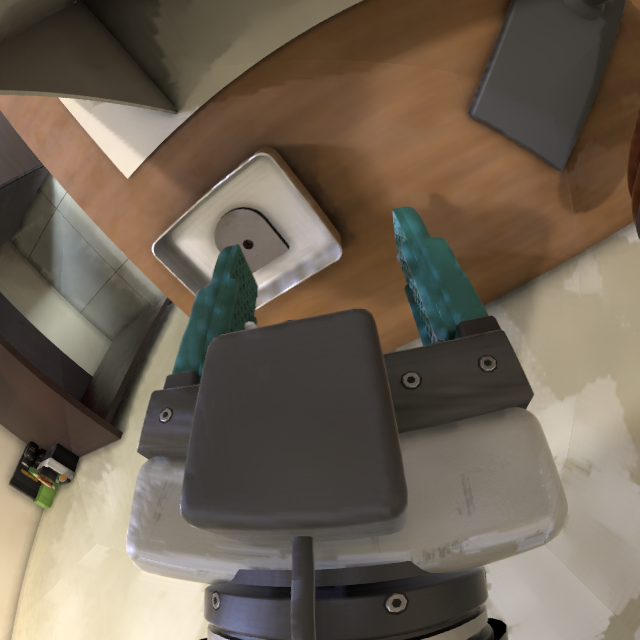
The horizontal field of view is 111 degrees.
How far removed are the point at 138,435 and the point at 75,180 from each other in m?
0.641

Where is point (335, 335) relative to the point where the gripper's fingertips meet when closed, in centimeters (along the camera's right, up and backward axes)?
(0.2, -3.6, 10.2)

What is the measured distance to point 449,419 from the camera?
61 mm

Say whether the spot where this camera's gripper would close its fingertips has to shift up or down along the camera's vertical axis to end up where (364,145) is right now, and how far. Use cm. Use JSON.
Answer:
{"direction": "up", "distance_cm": 12.1}

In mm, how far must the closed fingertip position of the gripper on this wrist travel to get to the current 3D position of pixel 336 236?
146

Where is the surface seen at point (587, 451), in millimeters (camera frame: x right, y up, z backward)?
(226, -111, -200)

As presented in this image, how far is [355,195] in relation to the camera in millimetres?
294

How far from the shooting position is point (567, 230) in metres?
0.305

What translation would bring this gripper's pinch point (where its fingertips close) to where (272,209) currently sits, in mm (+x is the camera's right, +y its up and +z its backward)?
(-45, 71, -145)

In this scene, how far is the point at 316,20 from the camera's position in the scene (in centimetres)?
18.9

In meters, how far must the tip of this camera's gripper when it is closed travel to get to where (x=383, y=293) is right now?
0.221

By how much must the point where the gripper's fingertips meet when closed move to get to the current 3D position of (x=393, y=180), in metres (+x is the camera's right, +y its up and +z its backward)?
(0.068, 0.096, -0.129)

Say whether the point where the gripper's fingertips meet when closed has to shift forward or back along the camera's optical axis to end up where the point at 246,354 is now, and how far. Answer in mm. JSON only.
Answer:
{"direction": "back", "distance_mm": 100}

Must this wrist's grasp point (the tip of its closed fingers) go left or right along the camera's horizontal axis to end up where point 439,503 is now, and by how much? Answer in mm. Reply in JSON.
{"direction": "right", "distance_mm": 21}

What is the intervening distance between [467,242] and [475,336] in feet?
0.956

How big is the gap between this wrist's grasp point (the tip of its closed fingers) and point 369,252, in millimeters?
188

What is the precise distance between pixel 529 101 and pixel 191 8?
0.306m

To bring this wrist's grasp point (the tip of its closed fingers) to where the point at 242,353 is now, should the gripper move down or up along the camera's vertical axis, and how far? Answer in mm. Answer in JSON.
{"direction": "down", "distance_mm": 39}

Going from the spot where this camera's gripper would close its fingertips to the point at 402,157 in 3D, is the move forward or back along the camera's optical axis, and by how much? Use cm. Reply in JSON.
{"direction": "forward", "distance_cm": 11.5}

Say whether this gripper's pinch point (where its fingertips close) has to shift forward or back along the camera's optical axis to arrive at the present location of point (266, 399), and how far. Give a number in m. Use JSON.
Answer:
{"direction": "back", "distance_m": 0.107}
